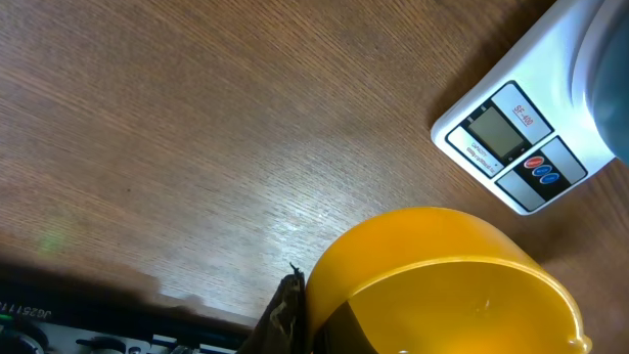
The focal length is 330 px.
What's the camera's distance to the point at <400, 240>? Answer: 0.079 m.
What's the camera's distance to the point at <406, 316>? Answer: 0.103 m.
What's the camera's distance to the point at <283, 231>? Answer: 0.268 m.
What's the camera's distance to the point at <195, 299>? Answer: 0.290 m.
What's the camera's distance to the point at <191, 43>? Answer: 0.179 m.
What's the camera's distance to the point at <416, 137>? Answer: 0.245 m.
